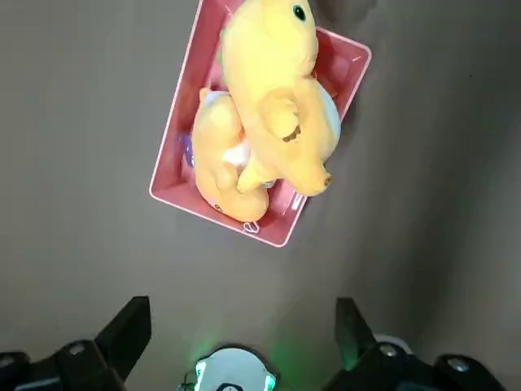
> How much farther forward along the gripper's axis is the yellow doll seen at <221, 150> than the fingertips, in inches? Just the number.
12
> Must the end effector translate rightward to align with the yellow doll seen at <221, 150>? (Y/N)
N.
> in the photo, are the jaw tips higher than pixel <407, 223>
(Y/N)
N.
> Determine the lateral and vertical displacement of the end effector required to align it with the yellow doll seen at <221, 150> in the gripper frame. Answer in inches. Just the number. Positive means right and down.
-2, -3
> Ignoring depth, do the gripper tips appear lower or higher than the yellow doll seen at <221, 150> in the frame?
Lower.
